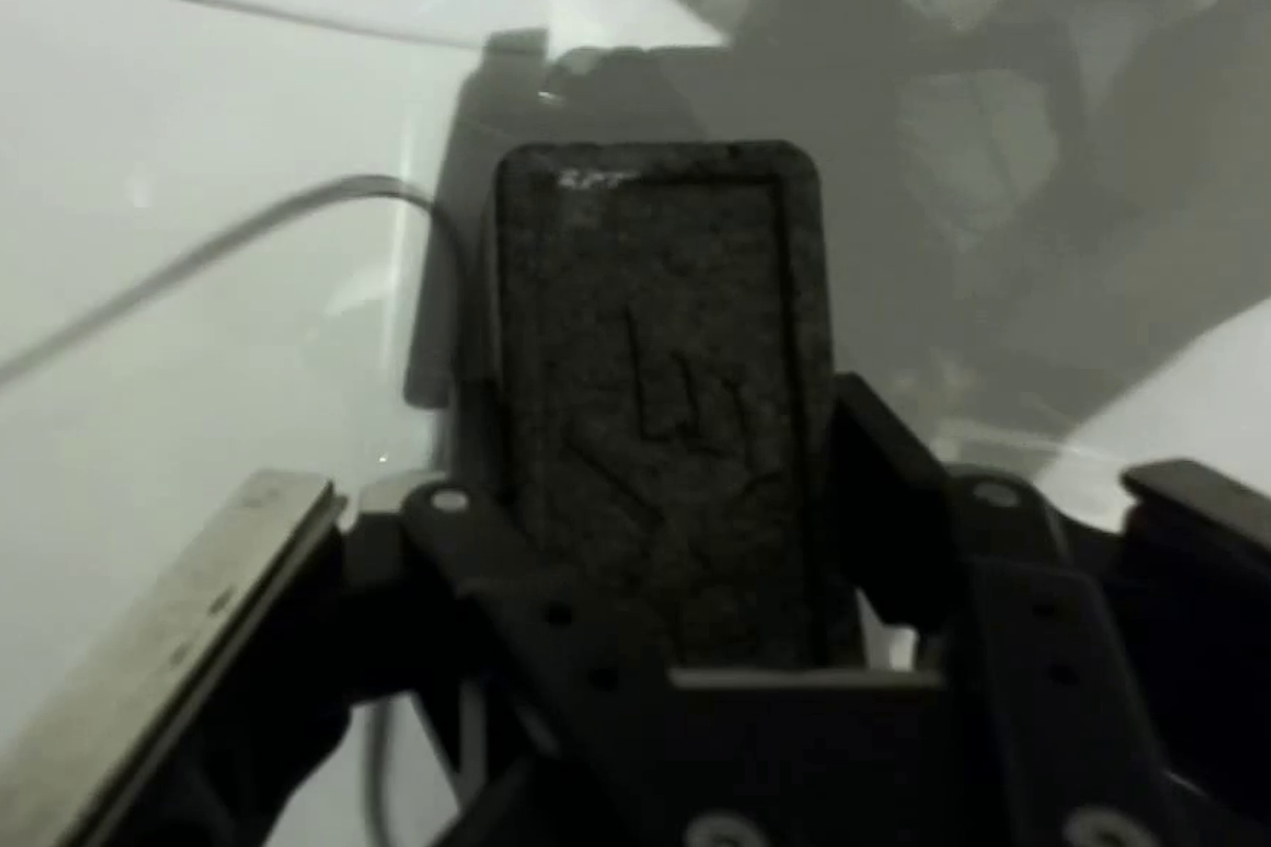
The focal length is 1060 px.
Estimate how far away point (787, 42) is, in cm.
19.8
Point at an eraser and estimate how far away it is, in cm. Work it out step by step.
Location: (662, 321)
Edge pixels: (498, 420), (832, 391)
Apparent size = √((832 - 498)² + (420 - 391)²) = 335 px
True size ≈ 4.9 cm
Depth = focal length × true size / apparent size = 1060 × 4.9 / 335 = 15.5 cm
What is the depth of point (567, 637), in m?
0.092
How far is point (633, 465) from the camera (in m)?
0.148
